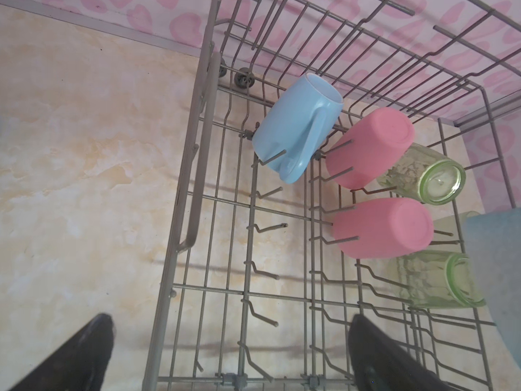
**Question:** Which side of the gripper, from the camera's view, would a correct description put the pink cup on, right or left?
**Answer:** right

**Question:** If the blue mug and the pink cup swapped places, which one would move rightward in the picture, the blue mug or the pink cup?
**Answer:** the blue mug

